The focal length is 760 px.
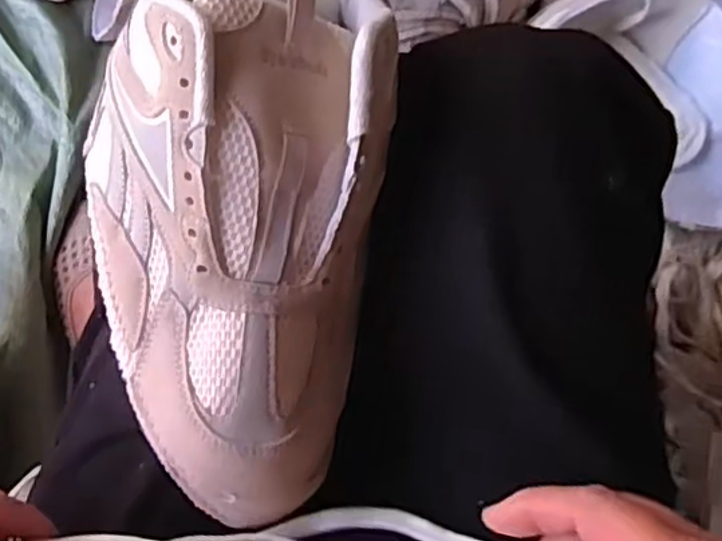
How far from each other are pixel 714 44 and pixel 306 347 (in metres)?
0.488

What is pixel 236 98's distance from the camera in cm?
28.6

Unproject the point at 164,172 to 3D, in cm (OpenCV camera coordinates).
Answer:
(-8.0, -4.0, 29.6)

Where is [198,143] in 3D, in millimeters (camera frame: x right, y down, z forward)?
(-64, -49, 286)

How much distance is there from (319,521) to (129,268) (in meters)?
0.142

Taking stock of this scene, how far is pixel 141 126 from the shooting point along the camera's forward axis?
30.0 cm

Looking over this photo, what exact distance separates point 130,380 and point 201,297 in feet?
0.175

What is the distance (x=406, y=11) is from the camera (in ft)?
2.066

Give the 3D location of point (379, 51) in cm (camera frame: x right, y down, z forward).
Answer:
(0.4, -8.5, 30.5)

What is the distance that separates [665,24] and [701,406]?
321 mm

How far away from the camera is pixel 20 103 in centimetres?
73.0

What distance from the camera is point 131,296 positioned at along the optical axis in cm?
31.8

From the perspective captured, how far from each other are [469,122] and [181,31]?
122 millimetres

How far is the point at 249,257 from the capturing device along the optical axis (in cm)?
30.1

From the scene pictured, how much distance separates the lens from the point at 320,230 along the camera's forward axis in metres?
0.312

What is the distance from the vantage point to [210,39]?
0.910 feet

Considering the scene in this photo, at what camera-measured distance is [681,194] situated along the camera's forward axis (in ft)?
2.260
